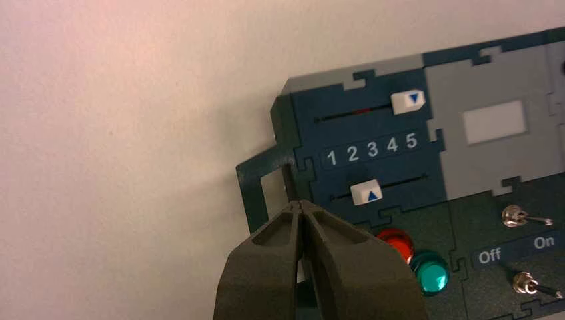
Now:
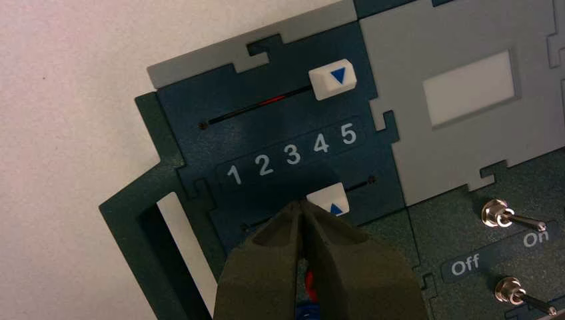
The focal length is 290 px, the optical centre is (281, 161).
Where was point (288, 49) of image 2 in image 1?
[378, 80]
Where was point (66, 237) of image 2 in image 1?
[160, 208]
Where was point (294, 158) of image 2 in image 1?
[373, 152]
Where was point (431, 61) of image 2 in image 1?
[469, 99]
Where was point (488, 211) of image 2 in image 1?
[507, 212]
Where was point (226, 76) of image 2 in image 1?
[337, 91]
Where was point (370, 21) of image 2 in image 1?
[431, 69]
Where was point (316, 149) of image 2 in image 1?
[389, 147]
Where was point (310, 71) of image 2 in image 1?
[392, 94]
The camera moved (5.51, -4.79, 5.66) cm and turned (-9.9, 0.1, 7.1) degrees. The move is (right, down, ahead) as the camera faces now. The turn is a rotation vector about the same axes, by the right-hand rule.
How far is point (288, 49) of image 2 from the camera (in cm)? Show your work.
Same point in image 1: (378, 80)
Lens distortion: small
Corrected for the turn = (378, 80) rotated by (9.9, -0.1, -7.1) degrees = (370, 10)
Parallax in x = 370 − 288 = 82 px
Pixels from centre = 370 − 281 = 89 px
Depth = (focal length × move right − pixels from centre × move ahead) ÷ parallax = (290 × 5.51 − 89 × 5.66) ÷ 82 = (1597.9 − 503.74) ÷ 82 = 1094.16 ÷ 82 = 13.3 cm
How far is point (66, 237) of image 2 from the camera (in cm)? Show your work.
Same point in image 1: (160, 208)
Lens distortion: small
Corrected for the turn = (160, 208) rotated by (9.9, -0.1, -7.1) degrees = (165, 172)
Parallax in x = 165 − 66 = 99 px
Pixels from centre = 165 − 281 = -116 px
Depth = (focal length × move right − pixels from centre × move ahead) ÷ parallax = (290 × 5.51 − (-116) × 5.66) ÷ 99 = (1597.9 − (-656.56)) ÷ 99 = 2254.46 ÷ 99 = 22.8 cm
